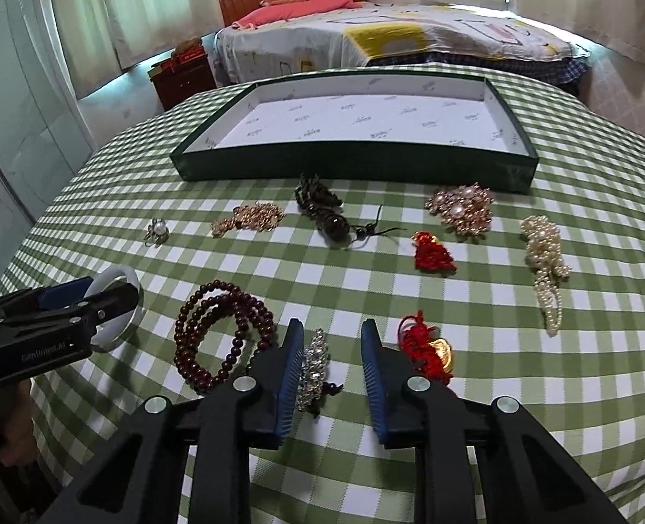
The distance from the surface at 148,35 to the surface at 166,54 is 25.8 centimetres.
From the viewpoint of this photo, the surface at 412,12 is 90.5 centimetres away.
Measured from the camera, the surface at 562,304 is 13.0 centimetres away.
